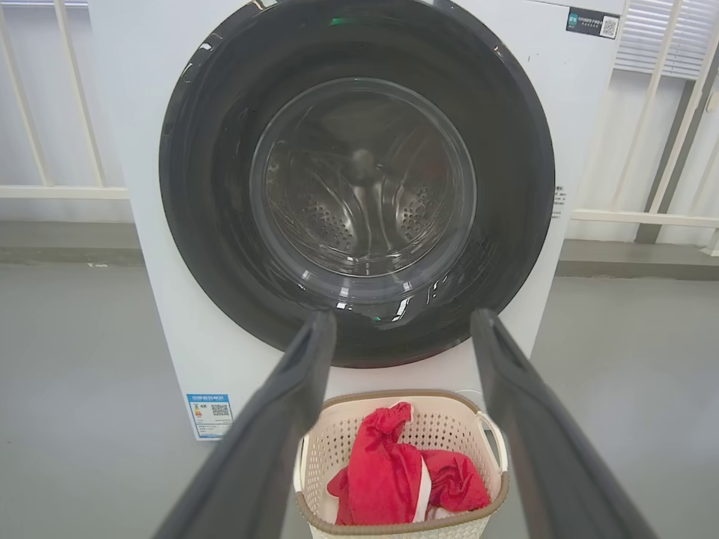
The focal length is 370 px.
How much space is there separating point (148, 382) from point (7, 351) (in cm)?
43.7

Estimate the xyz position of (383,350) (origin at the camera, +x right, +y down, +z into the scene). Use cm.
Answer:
(3.9, 12.8, 57.0)

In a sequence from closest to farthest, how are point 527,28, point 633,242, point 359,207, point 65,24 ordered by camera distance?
point 527,28, point 359,207, point 65,24, point 633,242

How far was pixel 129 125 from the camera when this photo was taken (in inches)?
18.99

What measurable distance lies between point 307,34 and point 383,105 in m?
0.12

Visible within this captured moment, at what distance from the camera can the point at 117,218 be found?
1.66m

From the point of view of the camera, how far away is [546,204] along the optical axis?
463mm

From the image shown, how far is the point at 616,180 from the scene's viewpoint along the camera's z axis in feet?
5.01

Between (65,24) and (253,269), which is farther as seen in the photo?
(65,24)

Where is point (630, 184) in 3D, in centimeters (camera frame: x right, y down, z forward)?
(125.2, -39.9, 155.5)

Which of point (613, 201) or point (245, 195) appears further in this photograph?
point (613, 201)

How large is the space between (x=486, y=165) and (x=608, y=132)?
1412 millimetres

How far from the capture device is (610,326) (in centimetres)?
111.0

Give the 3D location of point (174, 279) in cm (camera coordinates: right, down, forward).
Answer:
(-26.6, 1.6, 56.7)

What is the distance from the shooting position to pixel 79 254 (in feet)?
4.75

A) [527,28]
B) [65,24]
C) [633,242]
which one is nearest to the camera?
[527,28]

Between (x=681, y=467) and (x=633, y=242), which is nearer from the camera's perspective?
(x=681, y=467)

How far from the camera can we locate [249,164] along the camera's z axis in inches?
19.88

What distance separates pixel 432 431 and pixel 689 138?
1.77 metres

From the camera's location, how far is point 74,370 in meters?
0.94

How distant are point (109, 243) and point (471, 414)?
1447 mm

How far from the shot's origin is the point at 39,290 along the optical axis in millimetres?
1300

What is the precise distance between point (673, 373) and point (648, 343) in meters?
0.15
